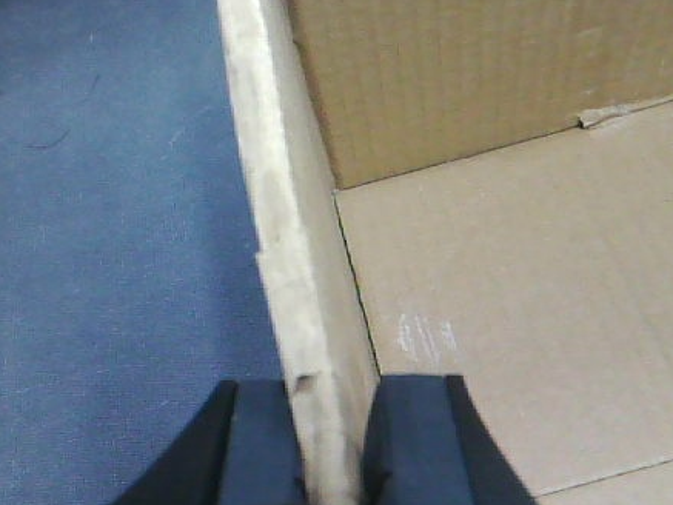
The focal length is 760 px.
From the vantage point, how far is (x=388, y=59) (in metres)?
0.283

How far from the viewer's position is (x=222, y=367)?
488mm

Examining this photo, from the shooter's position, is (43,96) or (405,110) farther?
(43,96)

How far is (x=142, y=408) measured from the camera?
51.4cm

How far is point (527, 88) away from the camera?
12.33 inches

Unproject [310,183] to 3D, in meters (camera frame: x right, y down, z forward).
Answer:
(-0.005, -0.013, 0.139)

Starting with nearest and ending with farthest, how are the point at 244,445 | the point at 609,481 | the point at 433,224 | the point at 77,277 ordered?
the point at 244,445
the point at 609,481
the point at 433,224
the point at 77,277

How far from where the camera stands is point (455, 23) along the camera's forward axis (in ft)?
0.903

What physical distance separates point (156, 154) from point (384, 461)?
582 mm

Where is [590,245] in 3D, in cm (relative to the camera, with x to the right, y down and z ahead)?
(10.5, -0.3, 31.8)

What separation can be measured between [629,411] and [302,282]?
21.7 cm

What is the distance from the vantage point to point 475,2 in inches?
10.57

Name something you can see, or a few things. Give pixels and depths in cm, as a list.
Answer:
- open carton [589, 287]: 31.1 cm
- belt [53, 210]: 62.9 cm

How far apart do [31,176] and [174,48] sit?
6.94 inches

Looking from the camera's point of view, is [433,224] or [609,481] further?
[433,224]

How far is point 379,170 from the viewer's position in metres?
0.340

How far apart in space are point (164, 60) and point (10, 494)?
0.392 m

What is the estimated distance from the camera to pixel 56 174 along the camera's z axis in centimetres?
64.9
